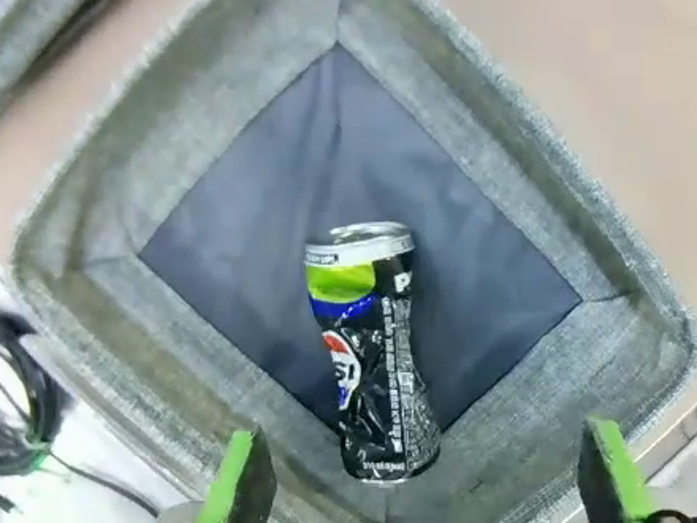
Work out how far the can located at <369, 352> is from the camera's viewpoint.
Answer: 10.7 inches
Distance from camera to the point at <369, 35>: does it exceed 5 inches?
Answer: yes
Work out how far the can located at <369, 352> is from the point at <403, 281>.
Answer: 1.5 inches
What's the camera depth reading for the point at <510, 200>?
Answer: 11.9 inches
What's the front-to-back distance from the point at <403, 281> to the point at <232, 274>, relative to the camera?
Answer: 2.1 inches
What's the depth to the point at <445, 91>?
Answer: 11.4 inches
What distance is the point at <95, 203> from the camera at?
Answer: 11.4 inches
